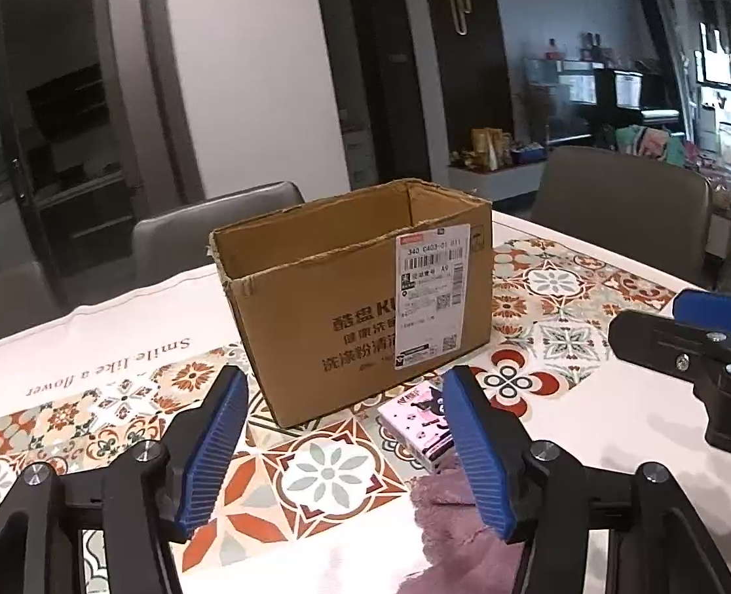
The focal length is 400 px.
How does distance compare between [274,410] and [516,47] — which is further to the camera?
[516,47]

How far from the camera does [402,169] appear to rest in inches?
132.08

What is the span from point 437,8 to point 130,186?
2.21 meters

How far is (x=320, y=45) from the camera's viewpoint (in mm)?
1337

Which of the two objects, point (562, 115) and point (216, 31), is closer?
point (216, 31)

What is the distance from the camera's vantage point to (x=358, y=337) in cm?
32.3

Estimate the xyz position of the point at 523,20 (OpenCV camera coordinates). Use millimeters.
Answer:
(1290, -2144, 2451)

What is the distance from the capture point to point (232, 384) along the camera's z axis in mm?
110

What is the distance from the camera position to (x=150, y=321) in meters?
0.55

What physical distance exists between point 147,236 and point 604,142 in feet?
5.07

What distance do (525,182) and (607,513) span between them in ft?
9.10

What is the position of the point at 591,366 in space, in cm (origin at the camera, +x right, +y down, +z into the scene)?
(21.9, 7.0, 34.3)

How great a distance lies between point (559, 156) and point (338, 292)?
1.965ft

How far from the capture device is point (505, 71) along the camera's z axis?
2547 mm

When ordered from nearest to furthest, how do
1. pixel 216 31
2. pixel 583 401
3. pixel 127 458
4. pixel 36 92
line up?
pixel 127 458 → pixel 583 401 → pixel 216 31 → pixel 36 92

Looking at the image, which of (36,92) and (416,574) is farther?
(36,92)

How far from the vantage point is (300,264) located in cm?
27.5

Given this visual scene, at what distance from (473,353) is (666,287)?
0.30m

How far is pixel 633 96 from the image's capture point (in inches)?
118.69

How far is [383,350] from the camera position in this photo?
34.0cm

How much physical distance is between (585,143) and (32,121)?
480.3cm

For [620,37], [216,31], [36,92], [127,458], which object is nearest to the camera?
[127,458]

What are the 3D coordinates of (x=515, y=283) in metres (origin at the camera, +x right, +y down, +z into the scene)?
(0.197, -0.016, 0.503)
